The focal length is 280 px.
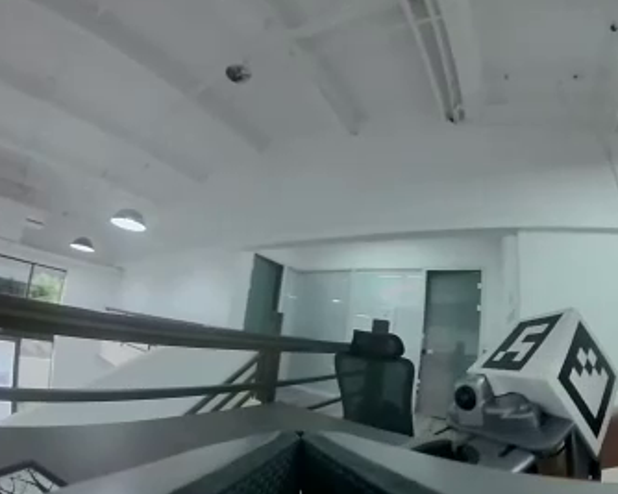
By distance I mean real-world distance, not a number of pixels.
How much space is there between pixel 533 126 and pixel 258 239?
349.0cm

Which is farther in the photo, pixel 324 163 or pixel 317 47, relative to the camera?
pixel 324 163

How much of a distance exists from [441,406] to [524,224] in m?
2.906

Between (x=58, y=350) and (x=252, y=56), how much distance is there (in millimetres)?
6164

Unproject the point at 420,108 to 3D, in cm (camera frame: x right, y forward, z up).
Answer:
(124.0, 295.2, 158.6)

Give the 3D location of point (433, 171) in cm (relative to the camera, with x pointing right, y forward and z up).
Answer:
(128.9, 279.4, 81.6)

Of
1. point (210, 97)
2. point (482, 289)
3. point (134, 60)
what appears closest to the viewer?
point (134, 60)

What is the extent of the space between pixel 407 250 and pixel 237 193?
2.801 m

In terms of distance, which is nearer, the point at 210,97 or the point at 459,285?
the point at 210,97

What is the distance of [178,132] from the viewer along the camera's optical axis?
12.029ft

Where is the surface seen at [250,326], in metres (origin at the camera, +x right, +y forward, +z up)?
(-0.972, 4.418, -1.307)

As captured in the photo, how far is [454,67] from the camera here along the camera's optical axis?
2.215m

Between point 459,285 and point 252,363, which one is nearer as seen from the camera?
point 252,363

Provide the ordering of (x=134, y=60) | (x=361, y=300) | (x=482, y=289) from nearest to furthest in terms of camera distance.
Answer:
1. (x=134, y=60)
2. (x=482, y=289)
3. (x=361, y=300)

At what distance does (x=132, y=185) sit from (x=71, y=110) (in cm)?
175.8

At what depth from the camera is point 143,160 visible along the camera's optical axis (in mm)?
4011

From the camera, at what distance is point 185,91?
2943 millimetres

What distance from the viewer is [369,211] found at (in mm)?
3035

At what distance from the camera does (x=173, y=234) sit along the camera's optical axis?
16.081 ft

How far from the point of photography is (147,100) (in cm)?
309.8

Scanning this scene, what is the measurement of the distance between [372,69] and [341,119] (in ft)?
2.150

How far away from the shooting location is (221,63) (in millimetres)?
2710

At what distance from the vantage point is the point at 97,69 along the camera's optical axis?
2.534 m
